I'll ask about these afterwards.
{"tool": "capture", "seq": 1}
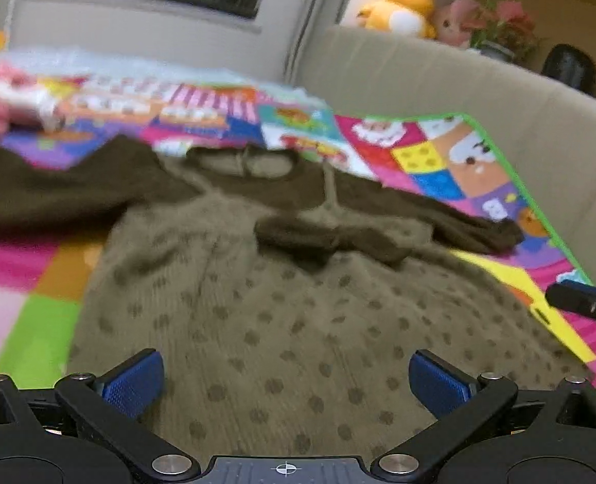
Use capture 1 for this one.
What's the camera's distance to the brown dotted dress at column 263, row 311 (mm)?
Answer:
I'd say 230 millimeters.
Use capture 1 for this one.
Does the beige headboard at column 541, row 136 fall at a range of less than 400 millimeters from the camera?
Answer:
No
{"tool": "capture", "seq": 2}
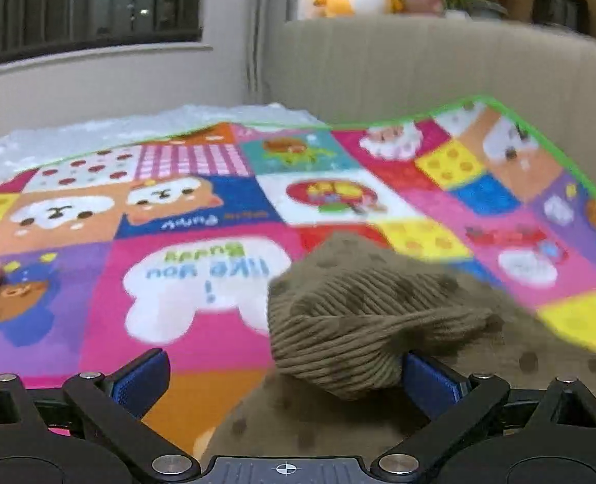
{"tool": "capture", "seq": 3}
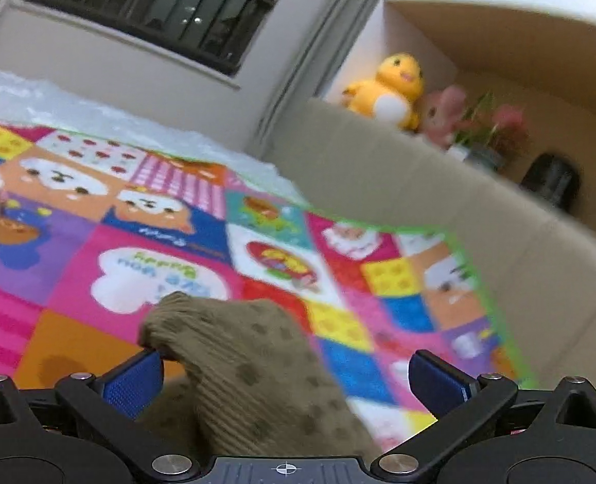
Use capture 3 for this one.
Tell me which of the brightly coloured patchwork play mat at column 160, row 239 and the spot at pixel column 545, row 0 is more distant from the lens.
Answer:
The spot at pixel column 545, row 0, by depth.
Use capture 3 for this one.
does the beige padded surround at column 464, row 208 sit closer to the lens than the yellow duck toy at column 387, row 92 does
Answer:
Yes
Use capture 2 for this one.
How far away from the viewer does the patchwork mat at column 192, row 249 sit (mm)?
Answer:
361 millimeters.
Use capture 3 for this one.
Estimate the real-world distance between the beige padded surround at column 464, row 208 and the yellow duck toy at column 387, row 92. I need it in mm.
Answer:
roughly 805 millimeters
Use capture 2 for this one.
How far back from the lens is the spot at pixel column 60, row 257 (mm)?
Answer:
341 millimeters from the camera.
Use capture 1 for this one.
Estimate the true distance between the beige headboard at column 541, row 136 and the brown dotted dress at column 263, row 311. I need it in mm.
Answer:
Straight line: 672 millimeters.
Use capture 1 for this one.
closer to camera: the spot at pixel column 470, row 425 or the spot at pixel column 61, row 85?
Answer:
The spot at pixel column 470, row 425 is closest.
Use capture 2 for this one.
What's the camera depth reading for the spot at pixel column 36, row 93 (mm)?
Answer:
Its depth is about 1586 millimeters.
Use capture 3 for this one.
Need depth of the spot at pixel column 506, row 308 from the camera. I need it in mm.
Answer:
Looks like 628 millimeters.
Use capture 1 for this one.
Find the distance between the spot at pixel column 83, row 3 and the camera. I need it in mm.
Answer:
Approximately 1635 millimeters.
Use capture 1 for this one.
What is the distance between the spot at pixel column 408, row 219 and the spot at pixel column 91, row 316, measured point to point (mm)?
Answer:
About 365 millimeters, straight-line.
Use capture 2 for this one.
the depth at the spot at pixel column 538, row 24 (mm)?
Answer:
I'd estimate 846 millimeters.
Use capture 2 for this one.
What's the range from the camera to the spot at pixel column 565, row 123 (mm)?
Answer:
That's 499 millimeters.
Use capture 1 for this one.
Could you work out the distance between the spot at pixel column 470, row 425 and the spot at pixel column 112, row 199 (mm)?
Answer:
My estimate is 264 millimeters.
